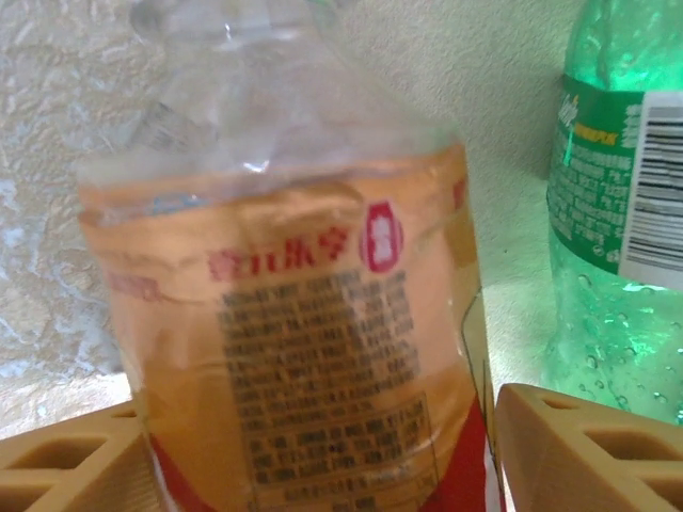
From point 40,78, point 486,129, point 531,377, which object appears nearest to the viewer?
point 40,78

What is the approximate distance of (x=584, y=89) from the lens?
7.2 cm

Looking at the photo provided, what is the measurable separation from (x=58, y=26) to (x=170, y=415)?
0.242ft

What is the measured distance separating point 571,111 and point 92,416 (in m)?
0.106

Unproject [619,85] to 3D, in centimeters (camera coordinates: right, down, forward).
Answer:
(4.3, -2.6, 6.3)

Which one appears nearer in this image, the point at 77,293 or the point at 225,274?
the point at 225,274

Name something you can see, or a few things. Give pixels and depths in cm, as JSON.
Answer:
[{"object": "green bottle", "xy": [620, 213], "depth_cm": 6.8}]

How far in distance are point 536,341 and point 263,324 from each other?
102 millimetres

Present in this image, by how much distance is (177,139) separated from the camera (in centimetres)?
8.4

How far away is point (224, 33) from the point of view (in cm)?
8.3

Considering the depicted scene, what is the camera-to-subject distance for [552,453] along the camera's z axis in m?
0.066

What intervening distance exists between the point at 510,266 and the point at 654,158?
0.185 ft

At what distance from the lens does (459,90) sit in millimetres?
96

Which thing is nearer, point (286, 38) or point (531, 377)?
point (286, 38)

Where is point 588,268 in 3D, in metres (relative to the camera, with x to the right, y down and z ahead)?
(0.048, 0.003, 0.078)

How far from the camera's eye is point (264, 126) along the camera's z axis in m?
0.083

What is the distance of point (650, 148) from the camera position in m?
0.061

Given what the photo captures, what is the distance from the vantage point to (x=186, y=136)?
0.274 ft
